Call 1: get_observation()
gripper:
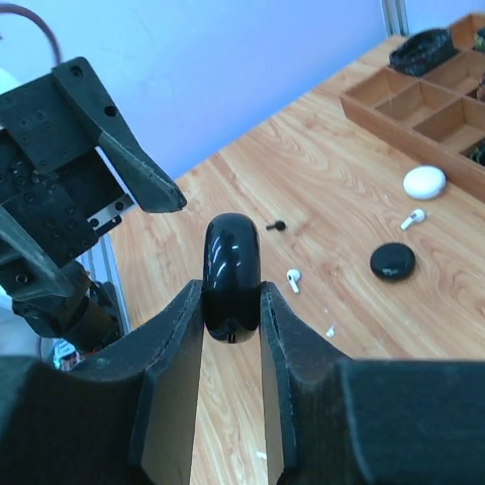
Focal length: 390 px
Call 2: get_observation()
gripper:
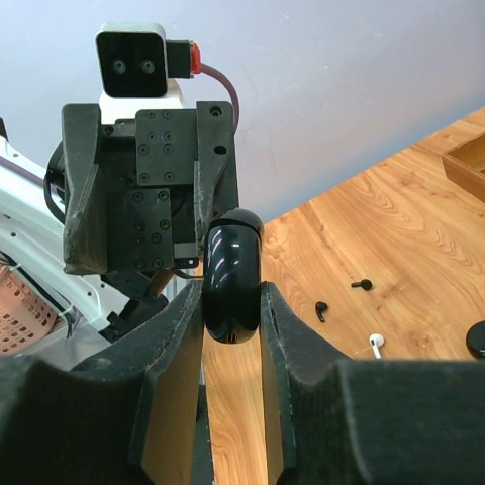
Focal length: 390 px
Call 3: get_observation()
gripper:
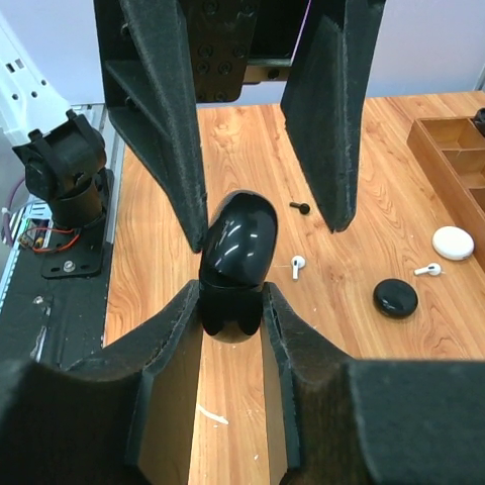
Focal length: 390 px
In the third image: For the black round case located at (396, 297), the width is 48 mm.
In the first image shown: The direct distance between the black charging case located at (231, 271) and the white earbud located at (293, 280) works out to 362 mm.
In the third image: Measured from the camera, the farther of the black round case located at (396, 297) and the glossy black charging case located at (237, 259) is the black round case.
